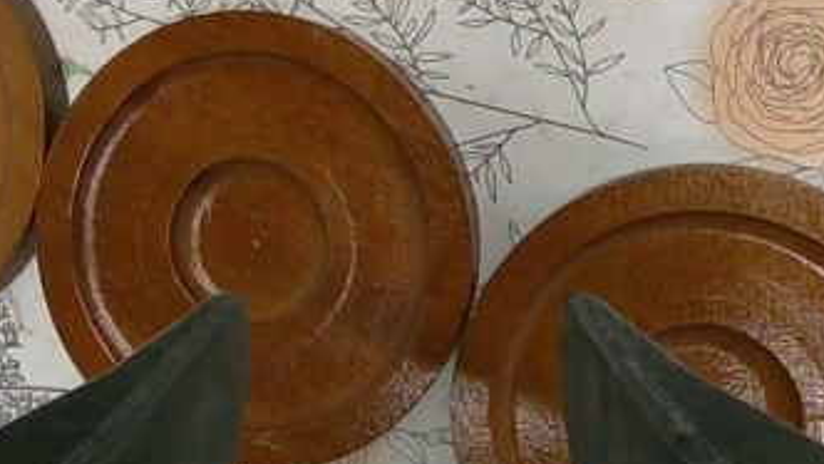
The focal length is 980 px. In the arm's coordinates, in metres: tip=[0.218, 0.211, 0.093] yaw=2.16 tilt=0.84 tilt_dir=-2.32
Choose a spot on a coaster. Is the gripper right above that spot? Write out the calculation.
Coaster: at (251, 157)
Going straight down, the gripper lands at: (484, 261)
Gap right in the picture ≈ -0.056 m
Gap up in the picture ≈ 0.022 m
Picture right, in the arm's axes = (cos(yaw), sin(yaw)) = (cos(2.16), sin(2.16)) = (-0.556, 0.831)
Picture up, in the arm's axes = (-sin(yaw), cos(yaw)) = (-0.831, -0.556)
Move = gap right × picture right + gap up × picture up = -0.056 × (-0.556, 0.831) + 0.022 × (-0.831, -0.556) = (0.013, -0.059) m
Target = tip + move = (0.218, 0.211) + (0.013, -0.059) = (0.231, 0.152) m
Distance to move = √(0.013² + (-0.059)²) = 0.060 m
Lined up (within 0.02 m)? 0.060 ≥ 0.02, so no
